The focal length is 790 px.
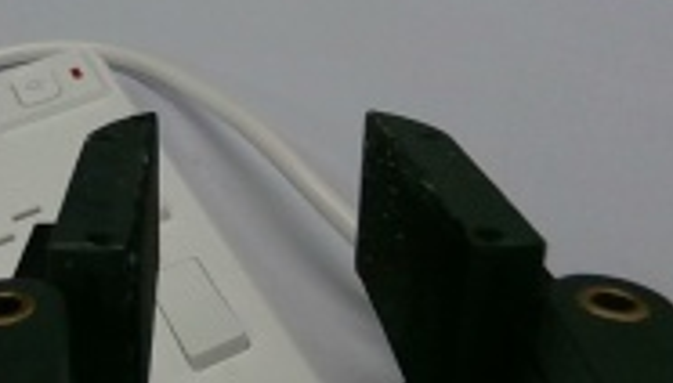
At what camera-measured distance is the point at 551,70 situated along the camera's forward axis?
287 mm

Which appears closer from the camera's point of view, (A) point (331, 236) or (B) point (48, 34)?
(A) point (331, 236)

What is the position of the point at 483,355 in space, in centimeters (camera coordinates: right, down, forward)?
(1.4, 1.6, 8.2)

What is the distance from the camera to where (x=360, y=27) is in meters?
0.306

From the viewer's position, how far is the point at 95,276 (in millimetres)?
74

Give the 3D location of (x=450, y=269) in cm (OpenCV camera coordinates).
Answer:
(1.1, 0.8, 8.2)

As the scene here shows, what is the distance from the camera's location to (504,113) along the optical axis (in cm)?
27.0

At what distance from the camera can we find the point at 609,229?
0.768 feet

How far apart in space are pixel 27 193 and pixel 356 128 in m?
0.110

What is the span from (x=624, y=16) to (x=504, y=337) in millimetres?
260

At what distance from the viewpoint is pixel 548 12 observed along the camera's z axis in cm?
31.4

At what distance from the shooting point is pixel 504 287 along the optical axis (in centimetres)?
7.9

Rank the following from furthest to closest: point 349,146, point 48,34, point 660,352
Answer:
point 48,34
point 349,146
point 660,352

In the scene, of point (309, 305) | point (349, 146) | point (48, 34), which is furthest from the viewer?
point (48, 34)

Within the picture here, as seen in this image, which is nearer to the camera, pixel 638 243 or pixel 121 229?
pixel 121 229

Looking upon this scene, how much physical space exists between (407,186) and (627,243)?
0.153 m

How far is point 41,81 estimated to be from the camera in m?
0.236

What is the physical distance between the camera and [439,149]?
97 mm

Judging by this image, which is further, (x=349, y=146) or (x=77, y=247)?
(x=349, y=146)

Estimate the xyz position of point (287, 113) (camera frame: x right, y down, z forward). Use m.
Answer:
(-0.017, -0.027, 0.269)

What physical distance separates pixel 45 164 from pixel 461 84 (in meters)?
0.144

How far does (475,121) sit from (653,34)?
8.4 centimetres

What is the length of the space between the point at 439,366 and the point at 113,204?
3.8 cm
